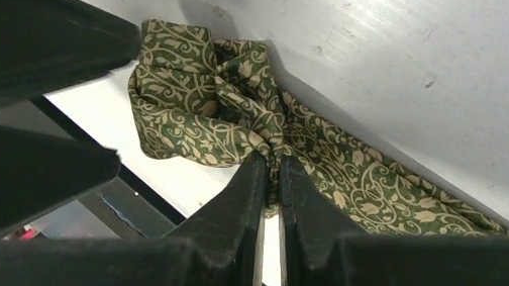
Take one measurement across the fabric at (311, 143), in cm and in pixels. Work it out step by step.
True size ≈ 13.4 cm
Edges: (135, 70), (497, 221)
Size in the image = √((497 − 135)² + (221 − 70)²) = 392 px
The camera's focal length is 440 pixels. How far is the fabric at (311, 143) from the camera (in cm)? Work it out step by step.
Depth = focal length × true size ÷ size in the image = 440 × 13.4 ÷ 392 = 15.0 cm
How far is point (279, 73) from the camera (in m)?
0.17
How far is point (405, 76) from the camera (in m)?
0.13
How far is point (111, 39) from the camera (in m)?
0.12
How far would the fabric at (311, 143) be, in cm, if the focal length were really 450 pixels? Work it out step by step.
Depth = focal length × true size ÷ size in the image = 450 × 13.4 ÷ 392 = 15.4 cm
